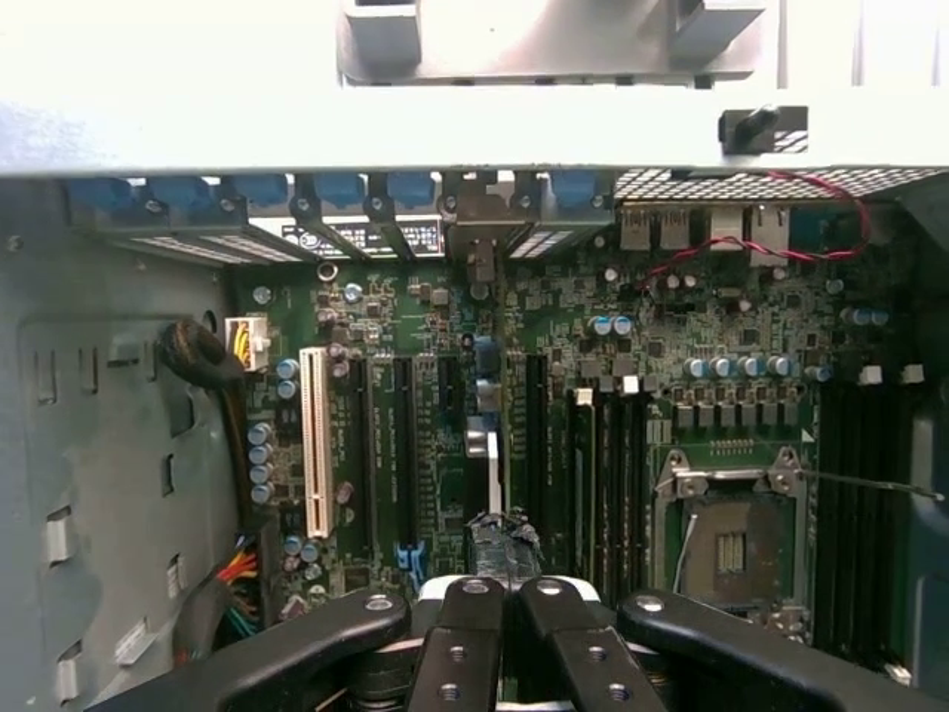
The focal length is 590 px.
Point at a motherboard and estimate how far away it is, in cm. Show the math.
Position in the image: (611, 396)
Endpoints: (248, 398), (824, 428)
Size in pixels = √((824 - 248)² + (428 - 398)²) = 577 px
Real size ≈ 27.7 cm
Depth = focal length × real size / size in pixels = 590 × 27.7 / 577 = 28.3 cm
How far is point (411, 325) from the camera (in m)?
0.273
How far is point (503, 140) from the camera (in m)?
0.120
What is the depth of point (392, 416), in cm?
27.5
